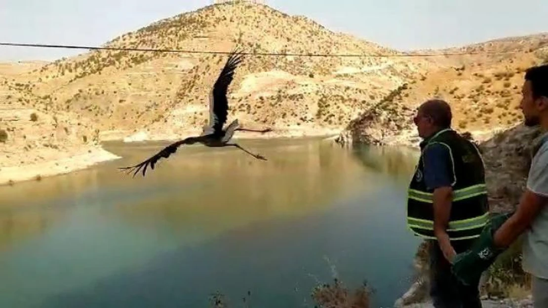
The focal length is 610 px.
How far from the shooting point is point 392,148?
3175 cm

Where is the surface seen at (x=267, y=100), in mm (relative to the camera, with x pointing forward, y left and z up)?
(47375, 517, 4170)

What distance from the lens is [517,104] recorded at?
27312 millimetres

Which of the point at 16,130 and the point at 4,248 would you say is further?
the point at 16,130

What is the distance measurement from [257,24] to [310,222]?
5342 cm

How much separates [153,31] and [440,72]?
4024cm

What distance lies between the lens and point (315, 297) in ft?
25.2

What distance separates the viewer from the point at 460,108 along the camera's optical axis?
98.2 ft

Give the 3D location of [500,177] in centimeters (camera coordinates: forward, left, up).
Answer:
(936, -347, -36)

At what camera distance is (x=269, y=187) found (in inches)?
806

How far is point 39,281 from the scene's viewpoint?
1128 cm

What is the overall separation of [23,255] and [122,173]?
12.5m

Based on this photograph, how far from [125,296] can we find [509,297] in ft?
20.7

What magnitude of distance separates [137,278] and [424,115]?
8752 mm

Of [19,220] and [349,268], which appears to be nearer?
[349,268]

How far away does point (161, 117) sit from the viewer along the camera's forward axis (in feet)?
164

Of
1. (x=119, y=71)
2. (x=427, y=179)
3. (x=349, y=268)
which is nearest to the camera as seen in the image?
(x=427, y=179)

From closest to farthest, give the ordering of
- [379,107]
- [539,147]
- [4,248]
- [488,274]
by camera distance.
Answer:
1. [539,147]
2. [488,274]
3. [4,248]
4. [379,107]

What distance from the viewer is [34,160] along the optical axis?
88.7 ft

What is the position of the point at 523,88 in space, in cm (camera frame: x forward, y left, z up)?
(240, -98, 26)

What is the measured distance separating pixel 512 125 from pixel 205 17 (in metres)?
47.6

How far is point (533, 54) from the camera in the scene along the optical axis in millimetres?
32812

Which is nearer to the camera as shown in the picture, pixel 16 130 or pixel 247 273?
pixel 247 273
